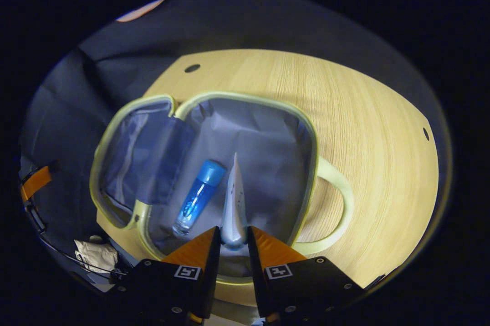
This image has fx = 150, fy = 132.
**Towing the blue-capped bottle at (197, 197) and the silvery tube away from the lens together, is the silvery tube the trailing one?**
yes

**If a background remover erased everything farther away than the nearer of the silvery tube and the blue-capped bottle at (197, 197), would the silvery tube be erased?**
no

